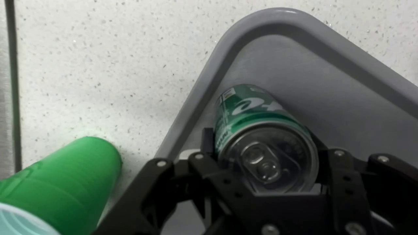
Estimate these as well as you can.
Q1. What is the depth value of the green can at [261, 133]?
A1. approximately 13.2 centimetres

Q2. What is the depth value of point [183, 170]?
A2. approximately 12.1 centimetres

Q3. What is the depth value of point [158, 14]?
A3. approximately 20.4 centimetres

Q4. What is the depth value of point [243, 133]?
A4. approximately 13.3 centimetres

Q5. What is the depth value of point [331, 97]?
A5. approximately 22.3 centimetres

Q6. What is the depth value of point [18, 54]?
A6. approximately 21.5 centimetres

